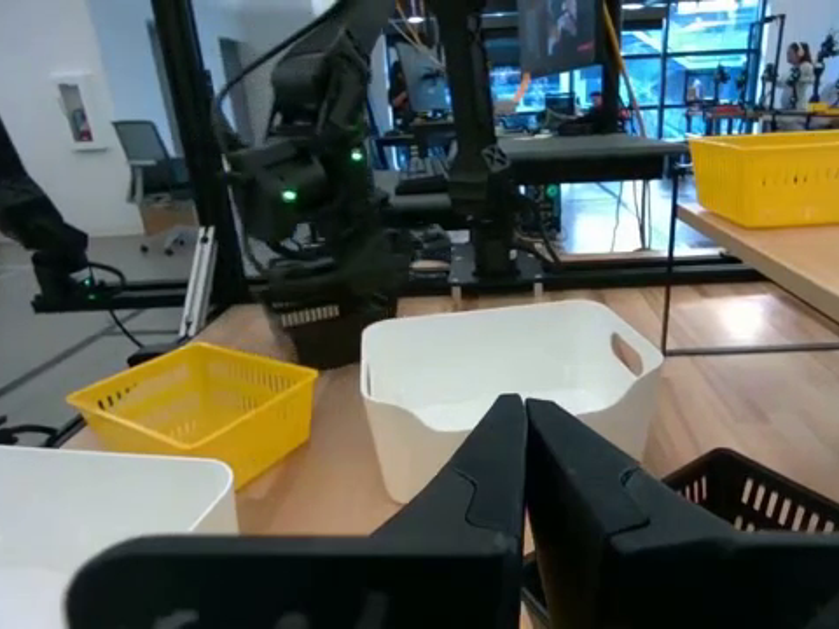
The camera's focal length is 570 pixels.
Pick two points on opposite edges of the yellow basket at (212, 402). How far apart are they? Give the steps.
True size ~ 16.3 cm
Edges: (96, 383), (308, 436)
Size in the image = sqrt((308 - 96)**2 + (436 - 383)**2) = 219 px
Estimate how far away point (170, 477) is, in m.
0.276
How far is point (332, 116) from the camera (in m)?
0.477
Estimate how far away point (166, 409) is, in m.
0.470
